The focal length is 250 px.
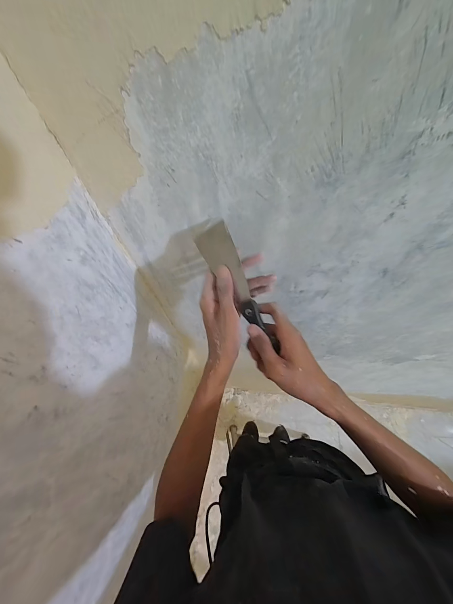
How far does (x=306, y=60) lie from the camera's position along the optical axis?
17.8 cm

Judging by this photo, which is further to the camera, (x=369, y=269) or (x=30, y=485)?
(x=369, y=269)

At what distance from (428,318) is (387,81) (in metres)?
0.511

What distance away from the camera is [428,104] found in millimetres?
193

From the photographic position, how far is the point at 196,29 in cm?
17.1

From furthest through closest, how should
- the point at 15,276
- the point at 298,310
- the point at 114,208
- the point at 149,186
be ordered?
the point at 298,310, the point at 114,208, the point at 149,186, the point at 15,276

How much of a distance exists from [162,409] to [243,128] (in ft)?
2.241

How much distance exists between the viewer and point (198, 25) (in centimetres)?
16.9

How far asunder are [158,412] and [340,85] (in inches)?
27.76

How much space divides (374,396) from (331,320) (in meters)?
1.592

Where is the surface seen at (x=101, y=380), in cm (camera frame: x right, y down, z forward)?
(-18.7, 11.8, 37.3)

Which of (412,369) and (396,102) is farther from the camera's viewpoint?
(412,369)

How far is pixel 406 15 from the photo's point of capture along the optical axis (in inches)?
6.07

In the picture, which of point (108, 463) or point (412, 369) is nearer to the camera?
point (108, 463)

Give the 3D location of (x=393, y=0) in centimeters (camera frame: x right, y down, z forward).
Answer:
(10.1, -18.1, 14.9)

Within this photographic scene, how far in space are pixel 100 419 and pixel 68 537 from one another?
0.457 feet

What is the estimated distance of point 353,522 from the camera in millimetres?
365

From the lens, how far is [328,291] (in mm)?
467

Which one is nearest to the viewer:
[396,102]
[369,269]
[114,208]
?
[396,102]

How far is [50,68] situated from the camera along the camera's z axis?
19.5 centimetres

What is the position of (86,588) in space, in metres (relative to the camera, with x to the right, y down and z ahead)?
(-0.208, 0.426, 0.370)

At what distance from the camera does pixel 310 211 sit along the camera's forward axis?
299 millimetres

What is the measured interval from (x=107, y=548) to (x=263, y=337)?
47.2 cm
